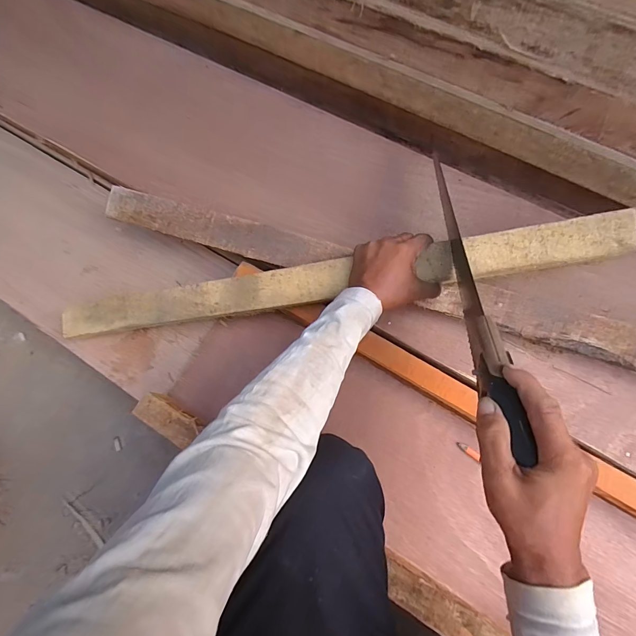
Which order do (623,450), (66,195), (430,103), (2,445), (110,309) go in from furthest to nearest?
(66,195) → (2,445) → (110,309) → (430,103) → (623,450)

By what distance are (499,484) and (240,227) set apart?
0.50 m

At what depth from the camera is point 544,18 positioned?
0.38 metres

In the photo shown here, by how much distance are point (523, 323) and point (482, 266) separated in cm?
10.3

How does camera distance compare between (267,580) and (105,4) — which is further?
(105,4)

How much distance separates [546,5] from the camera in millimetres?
367

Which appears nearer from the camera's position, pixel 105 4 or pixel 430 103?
pixel 430 103

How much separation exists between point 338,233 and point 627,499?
56.4cm

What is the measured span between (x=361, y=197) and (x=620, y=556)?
664 mm

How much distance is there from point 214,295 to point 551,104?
0.54 metres

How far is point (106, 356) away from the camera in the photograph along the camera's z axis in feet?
2.10

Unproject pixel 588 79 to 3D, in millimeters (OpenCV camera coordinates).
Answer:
(318, -280, 399)

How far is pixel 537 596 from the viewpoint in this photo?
24.0 cm

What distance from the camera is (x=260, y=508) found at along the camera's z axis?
0.26 metres

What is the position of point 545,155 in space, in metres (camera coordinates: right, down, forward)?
(0.341, -0.242, 0.507)

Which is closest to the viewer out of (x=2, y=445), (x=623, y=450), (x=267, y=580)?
(x=267, y=580)

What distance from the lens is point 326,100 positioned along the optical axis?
681 millimetres

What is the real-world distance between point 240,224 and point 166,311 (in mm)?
186

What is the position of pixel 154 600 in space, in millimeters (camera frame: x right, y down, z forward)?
(-84, 147, 180)

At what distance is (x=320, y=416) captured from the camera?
1.169 ft

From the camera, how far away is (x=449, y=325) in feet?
1.75

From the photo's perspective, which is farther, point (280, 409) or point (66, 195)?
point (66, 195)

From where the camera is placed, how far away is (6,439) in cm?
70.5
